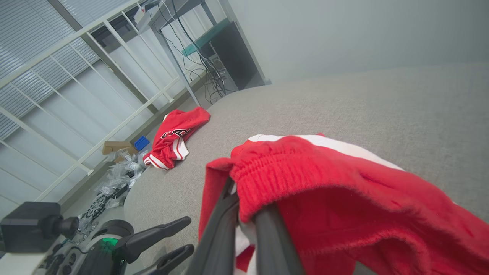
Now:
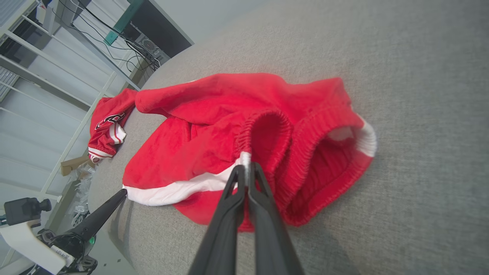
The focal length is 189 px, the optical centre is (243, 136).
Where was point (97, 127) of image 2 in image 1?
[164, 137]
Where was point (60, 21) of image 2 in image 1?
[151, 25]
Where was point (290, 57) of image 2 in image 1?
[418, 155]
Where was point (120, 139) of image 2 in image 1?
[182, 157]
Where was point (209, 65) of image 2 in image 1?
[297, 118]
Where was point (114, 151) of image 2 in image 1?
[172, 165]
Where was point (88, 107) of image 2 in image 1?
[145, 100]
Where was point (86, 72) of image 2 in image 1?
[154, 71]
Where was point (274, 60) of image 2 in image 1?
[393, 150]
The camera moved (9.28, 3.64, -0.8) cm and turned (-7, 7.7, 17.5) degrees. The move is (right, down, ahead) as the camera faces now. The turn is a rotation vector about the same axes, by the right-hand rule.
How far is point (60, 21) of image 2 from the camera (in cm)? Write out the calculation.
Same point in image 1: (151, 25)
Lens distortion: too large to triangulate
Estimated depth ≈ 89.2 cm
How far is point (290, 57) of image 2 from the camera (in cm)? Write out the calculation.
Same point in image 1: (418, 155)
Lens distortion: too large to triangulate
Estimated depth ≈ 21.6 cm
